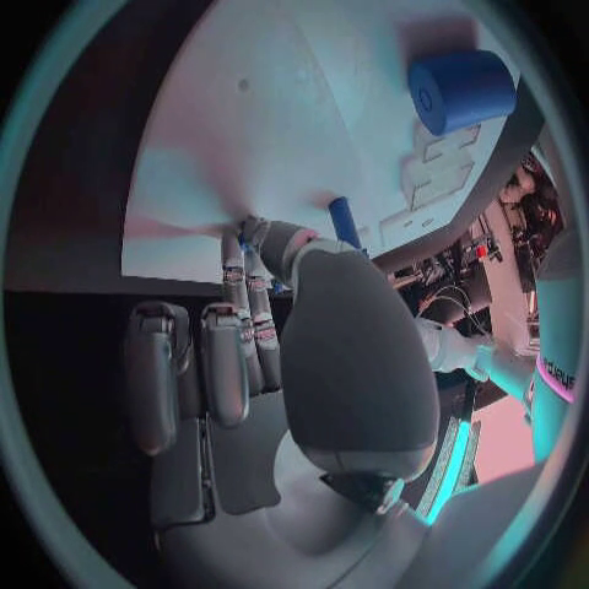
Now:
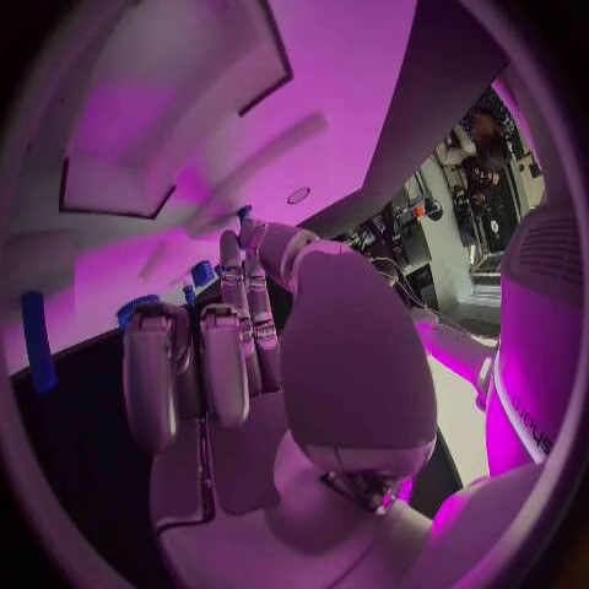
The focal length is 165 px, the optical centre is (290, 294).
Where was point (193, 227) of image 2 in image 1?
[386, 224]
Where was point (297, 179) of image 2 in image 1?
[430, 214]
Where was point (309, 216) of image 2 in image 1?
[416, 239]
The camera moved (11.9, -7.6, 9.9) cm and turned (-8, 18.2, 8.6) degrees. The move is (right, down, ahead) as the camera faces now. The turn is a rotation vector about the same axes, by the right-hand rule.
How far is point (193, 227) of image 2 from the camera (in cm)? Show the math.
Match in image 1: (386, 224)
Lens distortion: too large to triangulate
Estimated depth ≈ 10.4 cm
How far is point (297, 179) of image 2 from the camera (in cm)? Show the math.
Match in image 1: (430, 214)
Lens distortion: too large to triangulate
Estimated depth ≈ 11.6 cm
